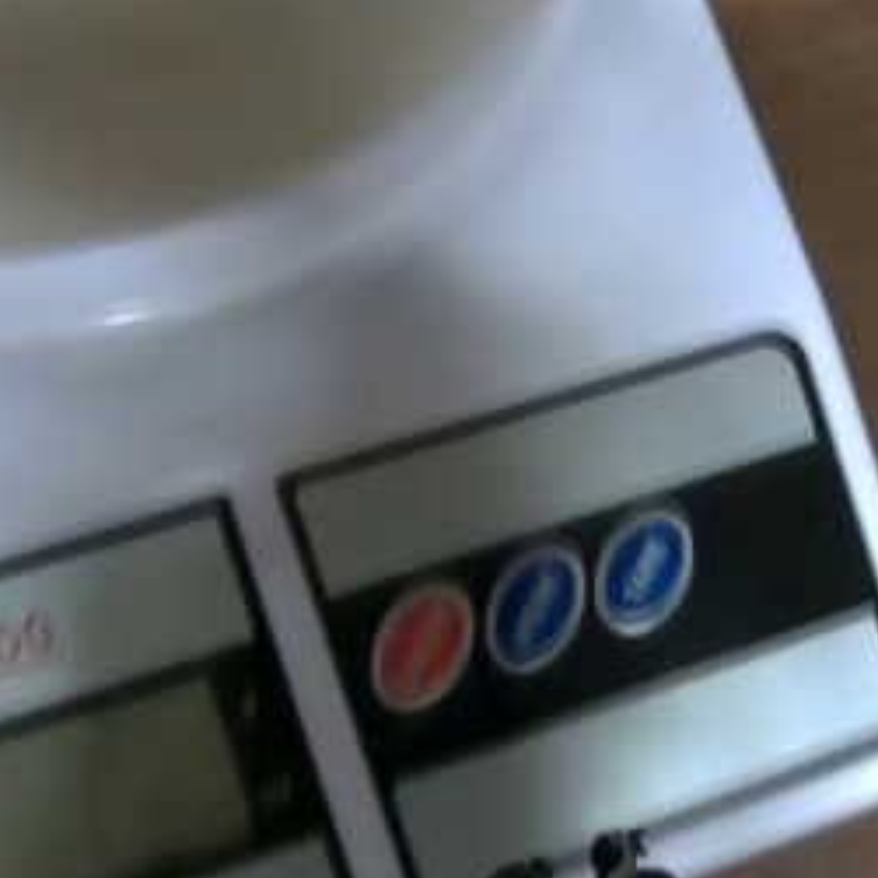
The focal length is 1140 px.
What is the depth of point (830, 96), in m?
0.17
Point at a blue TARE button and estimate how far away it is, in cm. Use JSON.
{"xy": [536, 606], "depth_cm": 14.0}
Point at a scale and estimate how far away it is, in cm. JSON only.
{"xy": [103, 652], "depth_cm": 13.1}
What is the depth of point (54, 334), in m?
0.13
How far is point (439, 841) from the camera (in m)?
0.14
